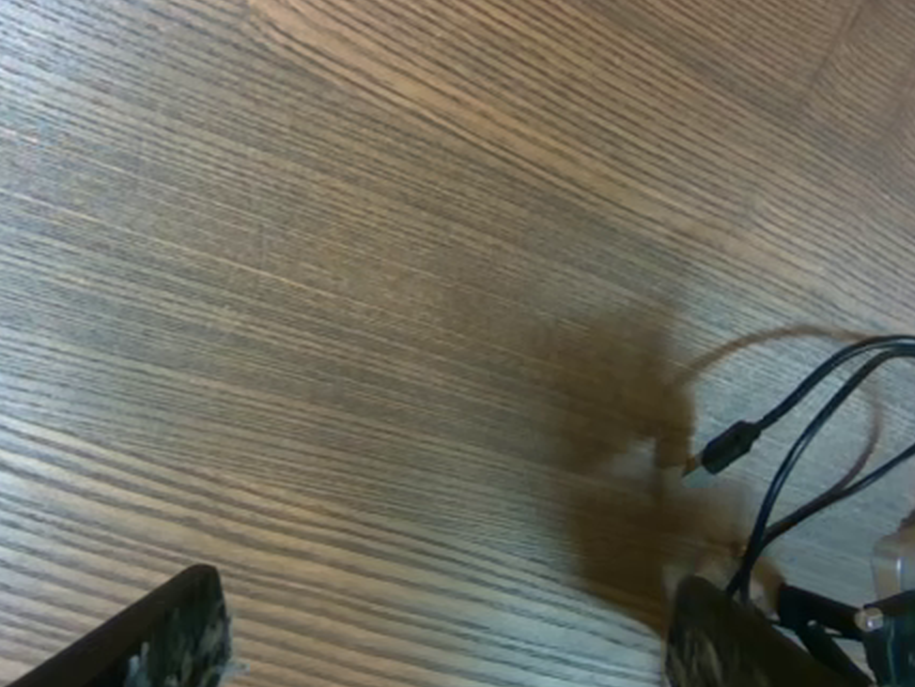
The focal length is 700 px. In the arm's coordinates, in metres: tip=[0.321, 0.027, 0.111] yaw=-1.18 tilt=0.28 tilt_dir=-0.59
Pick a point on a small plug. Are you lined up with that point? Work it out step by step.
Small plug: at (725, 446)
Where the gripper would land: (359, 351)
Gap right in the picture ~ 0.133 m
Gap up in the picture ~ -0.045 m
Picture right, in the arm's axes = (cos(yaw), sin(yaw)) = (cos(-1.18), sin(-1.18)) = (0.381, -0.925)
Picture up, in the arm's axes = (-sin(yaw), cos(yaw)) = (0.925, 0.381)
Move = gap right * picture right + gap up * picture up = 0.133 * (0.381, -0.925) + (-0.045) * (0.925, 0.381) = (0.009, -0.140) m
New position = tip + move = (0.321, 0.027) + (0.009, -0.140) = (0.330, -0.113) m
Length of the move = sqrt(0.009**2 + (-0.140)**2) = 0.140 m
Lined up (within 0.02 m)? 0.140 >= 0.02, so no
